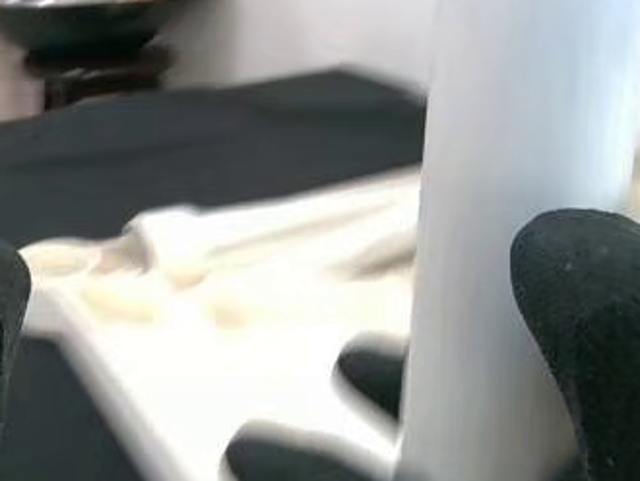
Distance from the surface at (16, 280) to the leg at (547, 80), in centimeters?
Approximately 8.1 cm

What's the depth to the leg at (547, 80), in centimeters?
Approximately 12.0 cm

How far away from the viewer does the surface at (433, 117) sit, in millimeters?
Approximately 133 mm

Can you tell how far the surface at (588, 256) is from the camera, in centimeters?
Approximately 8.9 cm

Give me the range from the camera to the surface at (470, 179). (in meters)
Approximately 0.128 m

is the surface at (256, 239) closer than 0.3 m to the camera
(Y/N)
N

